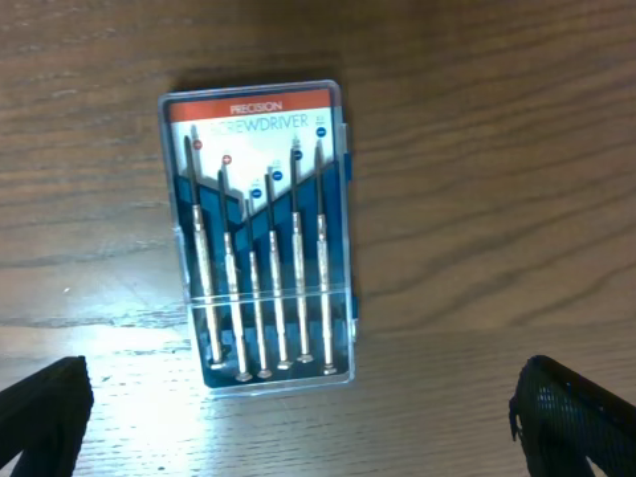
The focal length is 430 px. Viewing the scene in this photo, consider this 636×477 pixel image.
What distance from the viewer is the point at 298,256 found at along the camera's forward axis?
18.4 centimetres

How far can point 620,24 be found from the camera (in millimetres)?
188

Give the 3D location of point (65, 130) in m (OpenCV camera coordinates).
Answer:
(-0.103, -0.044, 0.166)

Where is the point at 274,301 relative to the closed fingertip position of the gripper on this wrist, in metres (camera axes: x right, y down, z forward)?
(-0.011, -0.007, 0.093)

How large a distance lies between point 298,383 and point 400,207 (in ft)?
0.303

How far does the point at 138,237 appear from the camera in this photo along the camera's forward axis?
0.181m

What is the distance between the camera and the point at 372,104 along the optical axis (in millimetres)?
181

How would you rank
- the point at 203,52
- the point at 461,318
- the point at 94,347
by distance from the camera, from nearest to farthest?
the point at 203,52 → the point at 94,347 → the point at 461,318

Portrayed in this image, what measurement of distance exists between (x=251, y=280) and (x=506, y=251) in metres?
0.119

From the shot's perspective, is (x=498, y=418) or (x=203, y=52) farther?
(x=498, y=418)

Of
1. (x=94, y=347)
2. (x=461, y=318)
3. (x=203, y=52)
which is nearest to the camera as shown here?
(x=203, y=52)

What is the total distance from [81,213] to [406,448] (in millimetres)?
197

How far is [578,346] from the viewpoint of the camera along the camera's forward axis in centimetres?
22.6

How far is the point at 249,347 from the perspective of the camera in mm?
191

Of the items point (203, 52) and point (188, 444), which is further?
point (188, 444)

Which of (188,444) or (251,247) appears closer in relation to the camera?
(251,247)

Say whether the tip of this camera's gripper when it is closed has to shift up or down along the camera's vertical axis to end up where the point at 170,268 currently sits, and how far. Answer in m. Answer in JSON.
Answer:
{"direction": "up", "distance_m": 0.021}

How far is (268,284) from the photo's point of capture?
185mm

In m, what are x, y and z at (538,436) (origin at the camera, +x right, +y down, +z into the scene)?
(0.044, 0.040, 0.089)

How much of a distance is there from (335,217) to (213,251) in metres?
0.053

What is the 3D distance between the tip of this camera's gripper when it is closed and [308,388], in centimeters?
12.4

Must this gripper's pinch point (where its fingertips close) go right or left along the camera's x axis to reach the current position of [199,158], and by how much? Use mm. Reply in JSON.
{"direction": "left", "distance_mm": 40}

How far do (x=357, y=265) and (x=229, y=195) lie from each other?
0.066 m

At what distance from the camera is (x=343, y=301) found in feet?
0.629

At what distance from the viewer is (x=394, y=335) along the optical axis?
210 mm

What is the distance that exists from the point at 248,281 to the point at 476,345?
117 millimetres

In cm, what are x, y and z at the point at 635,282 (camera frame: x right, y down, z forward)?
(15.3, 2.2, 22.1)
